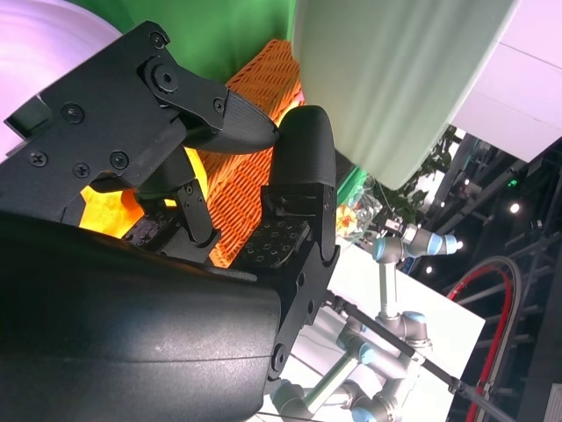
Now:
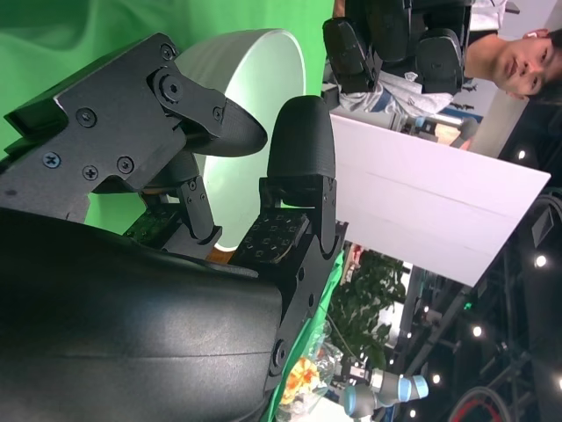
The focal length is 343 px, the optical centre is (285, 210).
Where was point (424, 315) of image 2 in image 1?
[463, 187]
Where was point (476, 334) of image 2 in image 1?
[512, 211]
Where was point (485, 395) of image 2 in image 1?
[503, 263]
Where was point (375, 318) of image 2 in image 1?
[413, 184]
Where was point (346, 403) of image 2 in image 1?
[375, 250]
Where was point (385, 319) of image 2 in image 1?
[423, 186]
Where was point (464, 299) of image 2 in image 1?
[511, 176]
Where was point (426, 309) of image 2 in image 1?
[466, 181]
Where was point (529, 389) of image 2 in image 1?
[550, 264]
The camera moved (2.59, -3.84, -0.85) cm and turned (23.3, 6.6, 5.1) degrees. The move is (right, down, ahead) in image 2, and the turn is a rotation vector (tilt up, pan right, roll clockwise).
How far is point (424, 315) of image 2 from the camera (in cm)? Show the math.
In image 1: (463, 187)
Lens distortion: small
Without the rotation = (463, 187) rotated by (-23.3, -6.6, -5.1) degrees = (426, 314)
Shift in x = 426 - 424 = 2 px, too small to triangulate
Depth: about 490.4 cm
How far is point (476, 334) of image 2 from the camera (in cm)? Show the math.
In image 1: (512, 211)
Lens distortion: small
Without the rotation = (512, 211) rotated by (-23.3, -6.6, -5.1) degrees = (478, 334)
Shift in x = 478 - 476 = 2 px, too small to triangulate
Depth: about 442.2 cm
